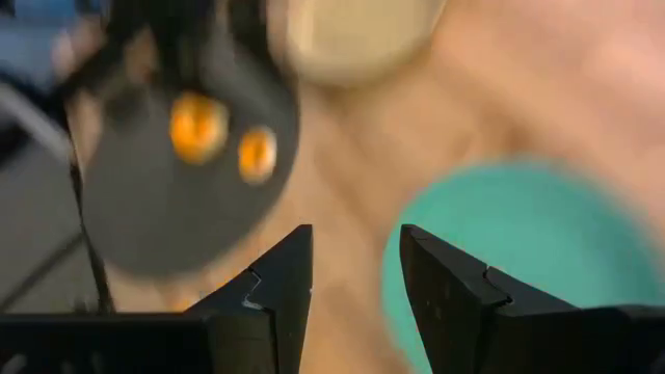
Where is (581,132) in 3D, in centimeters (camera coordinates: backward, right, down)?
(-29.1, 21.7, -4.5)

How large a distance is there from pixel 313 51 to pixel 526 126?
25.7cm

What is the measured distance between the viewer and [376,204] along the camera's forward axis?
337mm

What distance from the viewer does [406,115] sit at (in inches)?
13.97

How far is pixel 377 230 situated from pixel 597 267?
0.573 feet

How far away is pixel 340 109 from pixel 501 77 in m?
0.168

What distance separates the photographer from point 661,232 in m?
0.251

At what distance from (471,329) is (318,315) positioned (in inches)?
10.94

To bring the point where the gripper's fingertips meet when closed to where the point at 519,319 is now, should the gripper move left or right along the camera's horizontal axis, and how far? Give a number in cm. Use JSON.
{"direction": "right", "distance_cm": 2.0}

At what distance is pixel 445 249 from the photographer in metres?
0.086

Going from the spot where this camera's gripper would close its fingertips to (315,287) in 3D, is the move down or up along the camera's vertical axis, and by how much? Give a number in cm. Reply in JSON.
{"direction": "down", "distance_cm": 8.3}

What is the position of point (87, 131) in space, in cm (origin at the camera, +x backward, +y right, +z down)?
(-54.7, -39.6, -8.6)

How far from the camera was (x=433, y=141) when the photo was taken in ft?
1.104

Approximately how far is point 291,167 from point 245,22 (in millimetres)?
166

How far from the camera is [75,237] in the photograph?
48.1 cm

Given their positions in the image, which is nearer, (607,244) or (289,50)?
(607,244)

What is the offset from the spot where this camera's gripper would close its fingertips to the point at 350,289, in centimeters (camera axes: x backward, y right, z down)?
(-21.1, 0.8, 8.1)

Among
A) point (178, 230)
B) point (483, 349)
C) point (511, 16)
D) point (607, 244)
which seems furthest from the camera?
point (178, 230)

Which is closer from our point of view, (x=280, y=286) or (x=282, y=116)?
(x=280, y=286)

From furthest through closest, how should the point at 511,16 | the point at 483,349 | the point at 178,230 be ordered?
the point at 178,230, the point at 511,16, the point at 483,349

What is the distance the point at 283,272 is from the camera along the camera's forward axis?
71 mm

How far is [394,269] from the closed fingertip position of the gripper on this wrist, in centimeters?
21.1

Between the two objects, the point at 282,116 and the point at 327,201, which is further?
the point at 282,116

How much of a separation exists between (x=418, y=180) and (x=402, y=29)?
0.182 m

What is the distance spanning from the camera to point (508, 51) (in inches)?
13.26

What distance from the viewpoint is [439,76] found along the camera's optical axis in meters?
0.355

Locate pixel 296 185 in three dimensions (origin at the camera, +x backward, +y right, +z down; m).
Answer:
(-0.376, -0.038, 0.001)
